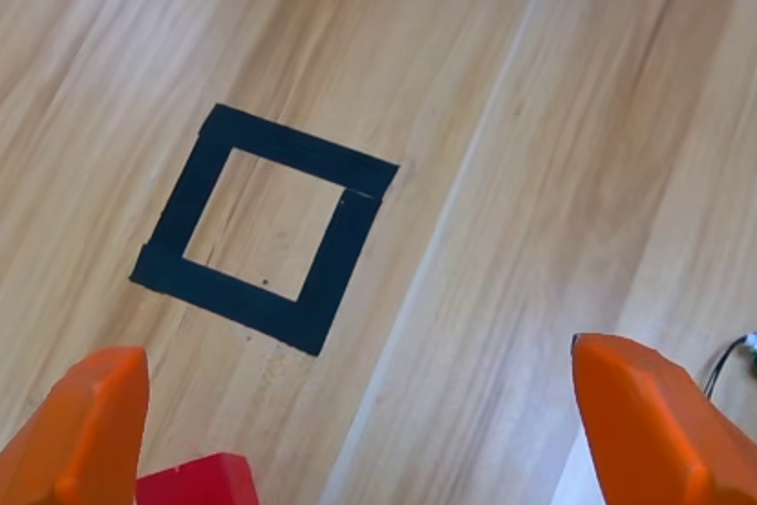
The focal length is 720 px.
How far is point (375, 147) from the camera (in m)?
0.35
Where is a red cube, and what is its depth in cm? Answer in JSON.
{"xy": [202, 502], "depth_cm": 28.7}
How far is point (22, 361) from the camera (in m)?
0.36
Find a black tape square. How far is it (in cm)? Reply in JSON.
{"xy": [300, 324], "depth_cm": 33.9}
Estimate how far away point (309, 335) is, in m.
0.34
